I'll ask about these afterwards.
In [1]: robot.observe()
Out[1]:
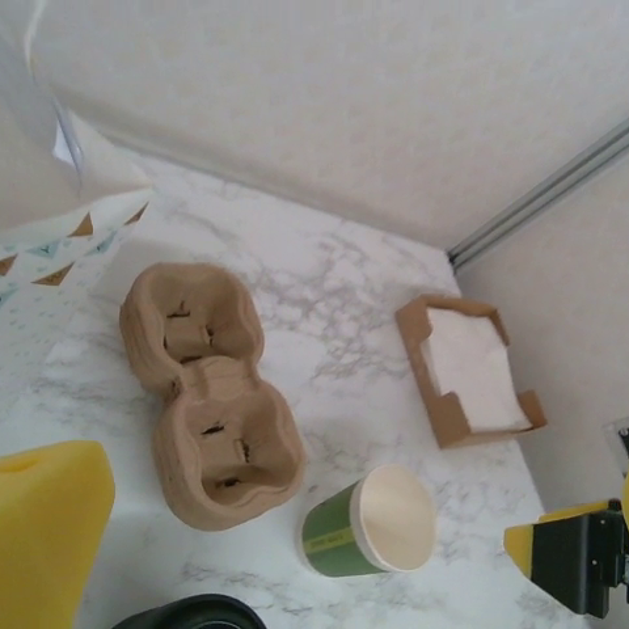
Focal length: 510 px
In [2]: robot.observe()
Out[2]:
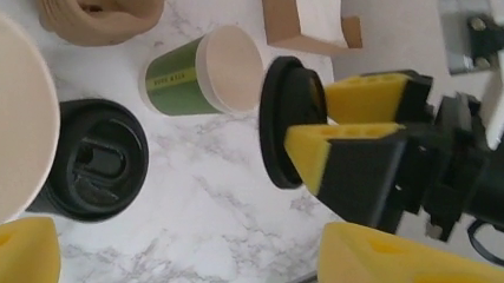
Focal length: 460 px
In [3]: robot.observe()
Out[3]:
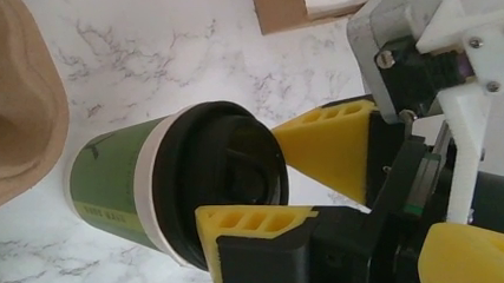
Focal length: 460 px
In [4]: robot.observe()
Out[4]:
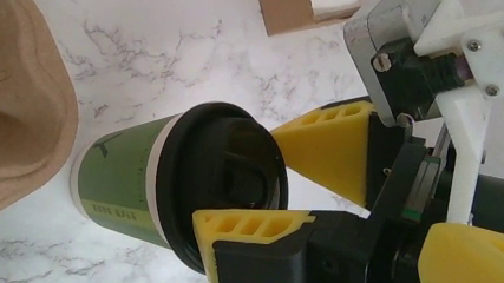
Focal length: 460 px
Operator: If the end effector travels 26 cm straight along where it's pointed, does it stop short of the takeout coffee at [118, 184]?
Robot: No.
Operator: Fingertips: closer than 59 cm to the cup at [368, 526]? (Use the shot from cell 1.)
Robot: Yes.
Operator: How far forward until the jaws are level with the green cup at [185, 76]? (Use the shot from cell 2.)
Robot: 31.6 cm.
